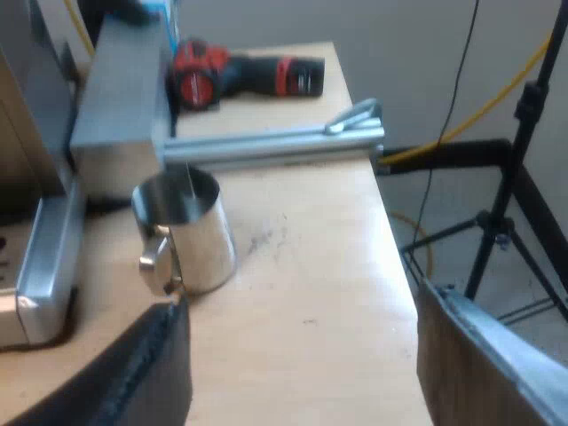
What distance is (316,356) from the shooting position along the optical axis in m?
0.435

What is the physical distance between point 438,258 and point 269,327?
44.51 inches

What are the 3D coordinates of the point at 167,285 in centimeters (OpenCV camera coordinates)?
(-10.1, 5.1, 44.0)

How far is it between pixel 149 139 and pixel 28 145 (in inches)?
4.10

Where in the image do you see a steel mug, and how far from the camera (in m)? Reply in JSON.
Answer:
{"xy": [182, 231], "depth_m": 0.427}

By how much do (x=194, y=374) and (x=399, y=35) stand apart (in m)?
1.113

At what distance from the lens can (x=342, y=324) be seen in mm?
455

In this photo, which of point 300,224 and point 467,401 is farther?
point 300,224

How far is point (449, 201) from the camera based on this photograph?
5.459ft

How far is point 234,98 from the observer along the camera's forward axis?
0.700m

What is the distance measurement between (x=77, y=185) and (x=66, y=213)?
45 millimetres

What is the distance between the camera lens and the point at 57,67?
1.815ft

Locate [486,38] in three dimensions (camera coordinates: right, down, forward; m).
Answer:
(0.484, -0.458, 1.359)

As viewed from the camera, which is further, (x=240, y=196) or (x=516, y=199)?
(x=516, y=199)

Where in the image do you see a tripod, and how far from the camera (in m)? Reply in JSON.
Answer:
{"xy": [507, 231], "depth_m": 1.106}

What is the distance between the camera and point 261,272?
0.501 metres

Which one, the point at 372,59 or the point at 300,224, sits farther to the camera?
the point at 372,59

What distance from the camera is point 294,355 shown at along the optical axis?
17.19 inches

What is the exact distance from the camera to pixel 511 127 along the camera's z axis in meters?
1.582
